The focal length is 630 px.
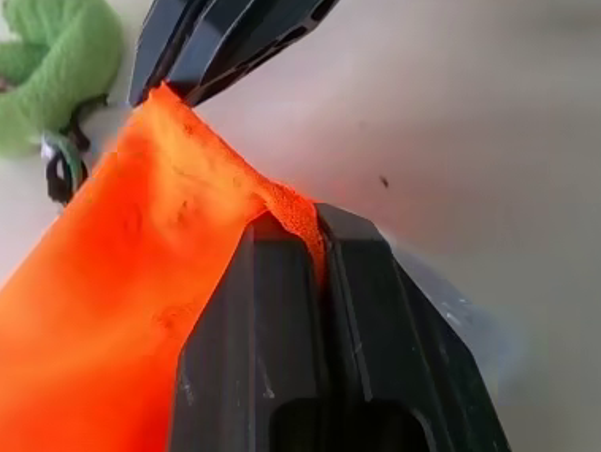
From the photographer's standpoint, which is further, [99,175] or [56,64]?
[56,64]

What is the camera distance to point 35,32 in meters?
0.209

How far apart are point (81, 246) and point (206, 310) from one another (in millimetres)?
60

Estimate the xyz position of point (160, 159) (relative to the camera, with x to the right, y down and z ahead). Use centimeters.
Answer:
(-2.6, -1.3, 11.7)

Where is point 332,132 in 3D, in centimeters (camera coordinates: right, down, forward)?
(0.8, -2.3, 15.8)

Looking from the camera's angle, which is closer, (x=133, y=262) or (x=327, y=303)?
(x=327, y=303)

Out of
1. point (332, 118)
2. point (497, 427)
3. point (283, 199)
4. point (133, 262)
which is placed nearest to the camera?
point (497, 427)

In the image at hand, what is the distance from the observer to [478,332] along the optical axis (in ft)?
0.419

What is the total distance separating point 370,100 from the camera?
157mm

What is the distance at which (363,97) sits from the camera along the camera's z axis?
0.158m

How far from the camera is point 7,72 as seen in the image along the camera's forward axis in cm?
21.1

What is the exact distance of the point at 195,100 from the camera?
12.6cm

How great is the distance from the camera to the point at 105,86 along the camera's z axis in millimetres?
206

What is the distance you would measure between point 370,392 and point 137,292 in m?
0.067

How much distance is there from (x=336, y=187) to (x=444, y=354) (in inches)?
3.38

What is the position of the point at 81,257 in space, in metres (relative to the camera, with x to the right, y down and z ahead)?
(-0.043, 0.006, 0.123)

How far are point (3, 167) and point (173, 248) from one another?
126 millimetres

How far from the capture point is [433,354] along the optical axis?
69mm

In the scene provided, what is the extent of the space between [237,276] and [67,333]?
0.061 meters

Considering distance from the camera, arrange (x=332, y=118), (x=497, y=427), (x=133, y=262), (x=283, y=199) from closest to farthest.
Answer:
(x=497, y=427), (x=283, y=199), (x=133, y=262), (x=332, y=118)

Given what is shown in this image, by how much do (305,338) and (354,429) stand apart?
1.0 cm

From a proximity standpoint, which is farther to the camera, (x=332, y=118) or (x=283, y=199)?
(x=332, y=118)

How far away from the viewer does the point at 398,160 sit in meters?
0.148
